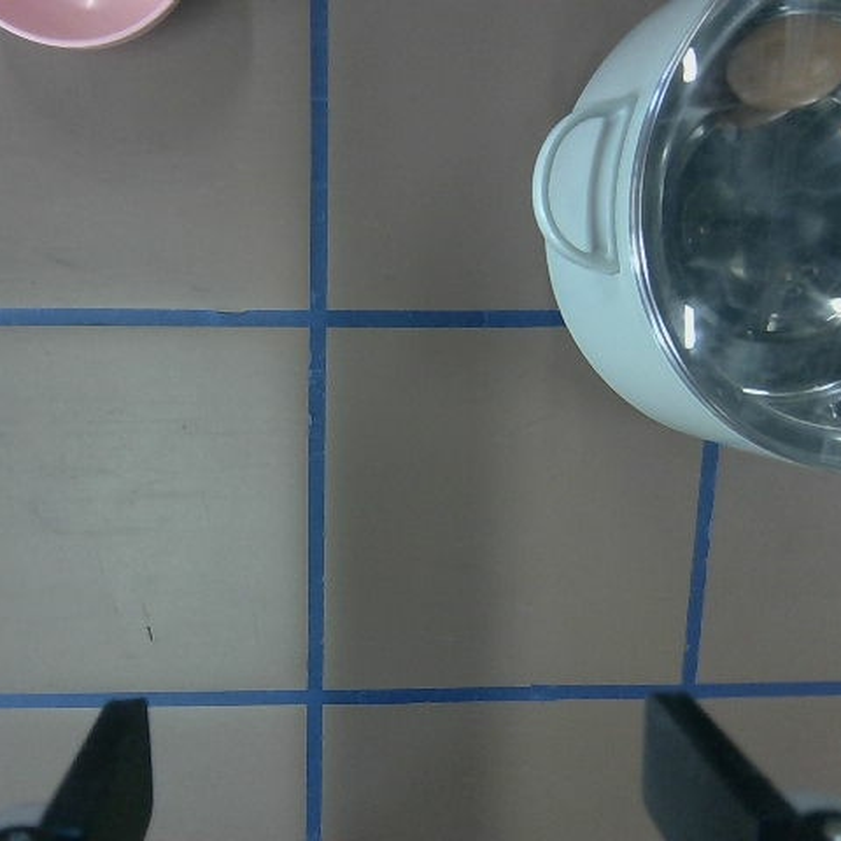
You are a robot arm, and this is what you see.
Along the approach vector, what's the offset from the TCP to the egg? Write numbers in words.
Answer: two hundred fifty-five millimetres
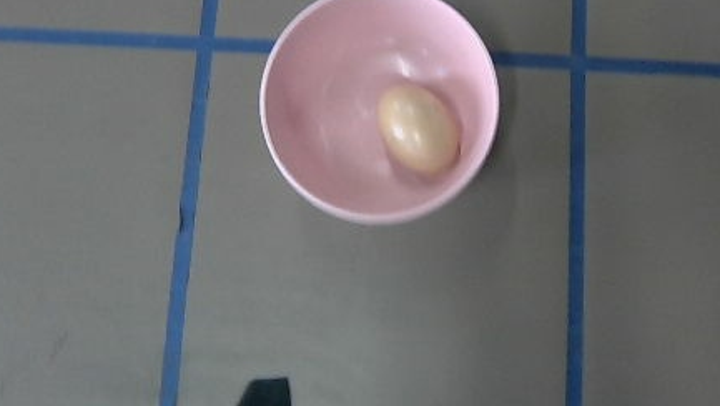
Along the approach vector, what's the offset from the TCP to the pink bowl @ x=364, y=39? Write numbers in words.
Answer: three hundred twenty-two millimetres
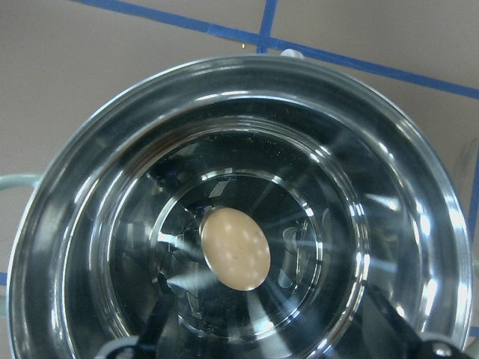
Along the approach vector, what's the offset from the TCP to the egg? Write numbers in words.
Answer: seventy millimetres
